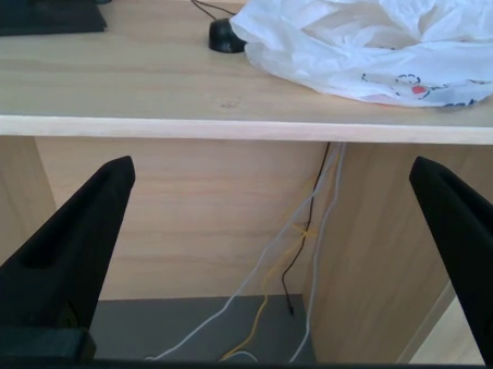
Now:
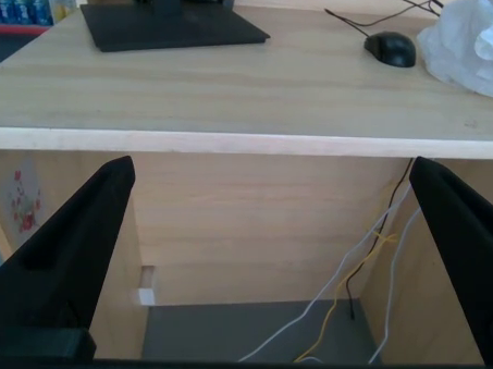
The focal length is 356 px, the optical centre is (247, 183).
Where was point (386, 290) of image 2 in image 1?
[315, 285]
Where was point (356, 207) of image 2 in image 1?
[279, 201]
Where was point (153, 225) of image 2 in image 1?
hidden
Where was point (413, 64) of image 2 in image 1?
[240, 50]
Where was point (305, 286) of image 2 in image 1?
[241, 281]
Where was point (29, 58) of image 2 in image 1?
out of view
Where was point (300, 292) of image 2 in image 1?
[238, 286]
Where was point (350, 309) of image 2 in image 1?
[289, 305]
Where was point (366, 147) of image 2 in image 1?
[101, 124]
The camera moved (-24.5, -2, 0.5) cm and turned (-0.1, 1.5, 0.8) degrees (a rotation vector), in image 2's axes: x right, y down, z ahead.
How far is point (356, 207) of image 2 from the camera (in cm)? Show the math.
In image 1: (279, 201)
Lens distortion: small
Corrected for the turn = (279, 201) rotated by (0.1, -1.5, -0.8) degrees = (270, 200)
Disparity in x = 270 − 356 = -86 px
Pixels from centre = 270 − 247 = 23 px
Depth = (focal length × move right − pixels from centre × move ahead) / disparity = (356 × (-24.5) − 23 × 0.5) / (-86) = (-8722 − 11.5) / (-86) = -8733.5 / (-86) = 101.6 cm
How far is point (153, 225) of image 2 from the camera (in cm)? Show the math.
In image 1: hidden, so can't triangulate
Depth ≈ 96.6 cm
